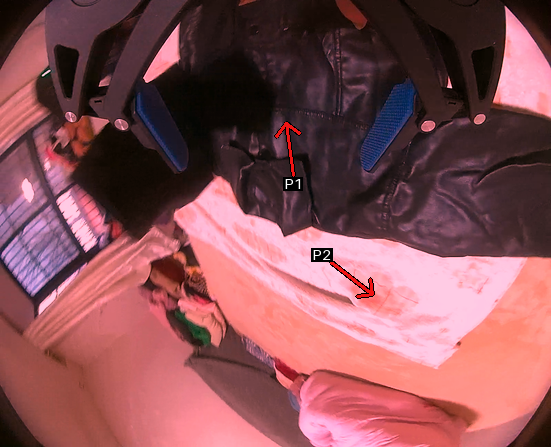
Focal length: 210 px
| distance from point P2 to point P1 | 12.6 inches |
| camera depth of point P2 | 13.4 inches |
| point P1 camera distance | 10.9 inches |
